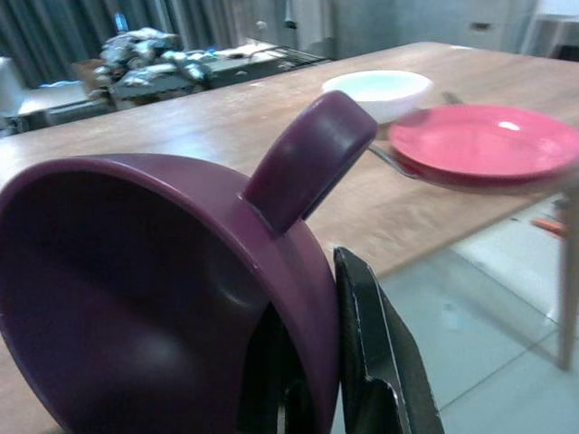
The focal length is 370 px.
What is the distance between the thick handle located at x=310, y=161 and the point at x=255, y=242, measured point to point (centimetres)?
Answer: around 1.9 centimeters
Is the thick handle located at x=310, y=161 further back in the scene than the point at x=551, y=139? Reply YES or NO.
Answer: NO
Can you estimate how far the point at x=549, y=152 is from the point at x=240, y=299 (centimetres)?
Answer: around 43.1 centimeters
Depth estimate for the point at x=549, y=152, please. Give it in centimetres.
Answer: around 41.7 centimeters
The point at x=302, y=176 is less than 11 centimeters from camera, true? Reply YES or NO.
Answer: YES
Guess how far the point at x=255, y=242 is from the lens. Give it in centimetres.
Answer: around 6.5 centimeters
